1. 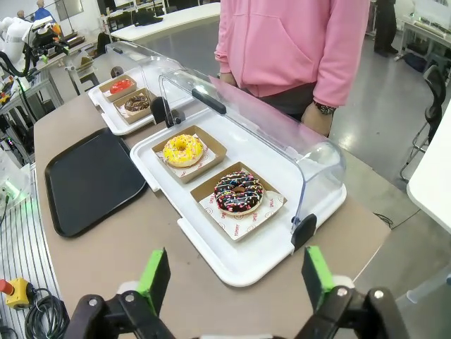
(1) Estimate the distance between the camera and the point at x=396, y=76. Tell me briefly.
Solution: 2.547 metres from the camera.
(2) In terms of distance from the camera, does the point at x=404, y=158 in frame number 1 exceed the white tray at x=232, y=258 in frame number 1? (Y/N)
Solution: Y
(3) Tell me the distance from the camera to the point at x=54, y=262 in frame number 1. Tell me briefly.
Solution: Approximately 0.441 metres.
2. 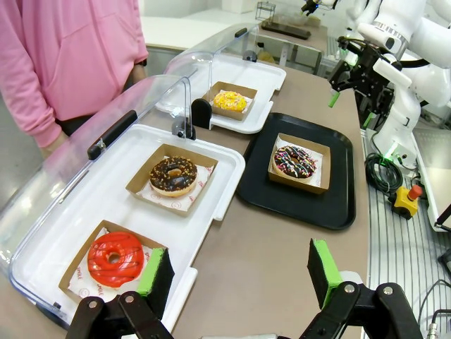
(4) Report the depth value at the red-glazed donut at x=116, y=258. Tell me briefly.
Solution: It's about 0.358 metres away.
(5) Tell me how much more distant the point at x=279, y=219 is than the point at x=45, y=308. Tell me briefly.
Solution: Roughly 0.253 metres farther from the camera.
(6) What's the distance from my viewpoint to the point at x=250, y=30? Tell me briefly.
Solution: That's 0.824 metres.
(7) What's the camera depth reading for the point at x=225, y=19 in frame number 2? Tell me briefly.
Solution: Roughly 1.573 metres.
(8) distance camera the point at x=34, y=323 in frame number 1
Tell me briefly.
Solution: It's 0.445 metres away.
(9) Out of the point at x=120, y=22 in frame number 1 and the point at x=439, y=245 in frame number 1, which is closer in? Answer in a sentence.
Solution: The closer one is the point at x=439, y=245 in frame number 1.
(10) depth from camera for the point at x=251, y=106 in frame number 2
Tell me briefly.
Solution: Somewhere near 0.717 metres.
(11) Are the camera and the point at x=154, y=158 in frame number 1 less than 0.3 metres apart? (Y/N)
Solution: N
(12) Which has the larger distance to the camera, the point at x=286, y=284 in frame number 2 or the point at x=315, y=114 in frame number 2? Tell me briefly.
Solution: the point at x=315, y=114 in frame number 2
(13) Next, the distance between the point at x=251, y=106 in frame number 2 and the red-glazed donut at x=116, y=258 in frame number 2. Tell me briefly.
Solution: Somewhere around 0.541 metres.
